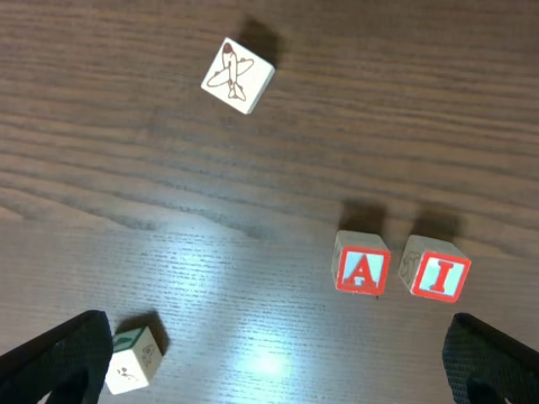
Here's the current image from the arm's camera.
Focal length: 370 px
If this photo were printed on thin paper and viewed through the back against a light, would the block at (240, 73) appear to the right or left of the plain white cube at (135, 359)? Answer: Left
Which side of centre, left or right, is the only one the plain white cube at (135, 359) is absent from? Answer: Right
